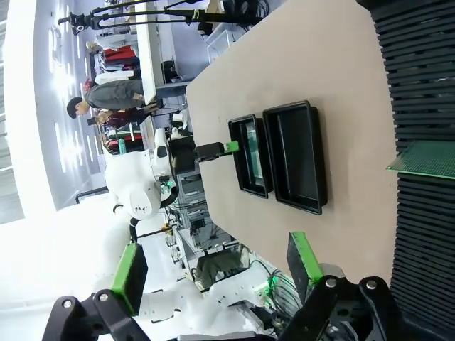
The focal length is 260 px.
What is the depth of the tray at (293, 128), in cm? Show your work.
Real size ≈ 19.0 cm
Opposite edges: (289, 104), (305, 210)
Size in pixels = √((305 − 289)² + (210 − 104)²) = 107 px
Depth = focal length × real size ÷ size in pixels = 260 × 19.0 ÷ 107 = 46.2 cm
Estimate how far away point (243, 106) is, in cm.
62.6
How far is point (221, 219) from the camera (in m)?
0.984
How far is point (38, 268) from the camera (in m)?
3.270
